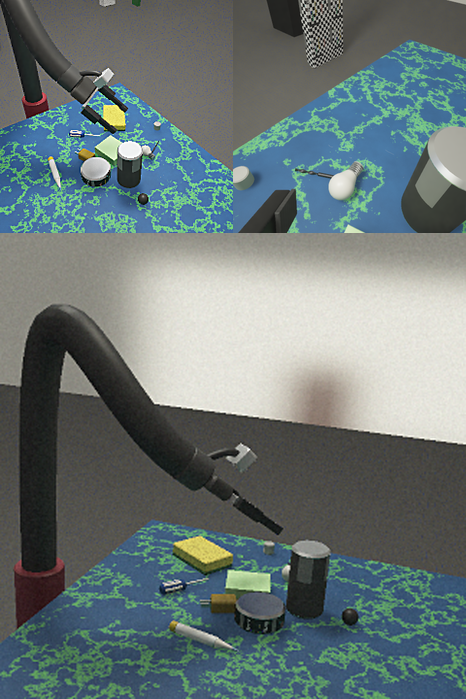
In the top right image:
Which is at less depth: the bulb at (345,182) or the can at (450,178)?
the can
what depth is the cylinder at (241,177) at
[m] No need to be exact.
approx. 0.24 m
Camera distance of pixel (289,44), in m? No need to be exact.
approx. 2.10 m
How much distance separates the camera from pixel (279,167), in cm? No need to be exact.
approx. 28 cm
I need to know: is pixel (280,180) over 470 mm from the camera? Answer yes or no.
no
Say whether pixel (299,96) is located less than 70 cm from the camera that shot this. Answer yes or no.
no
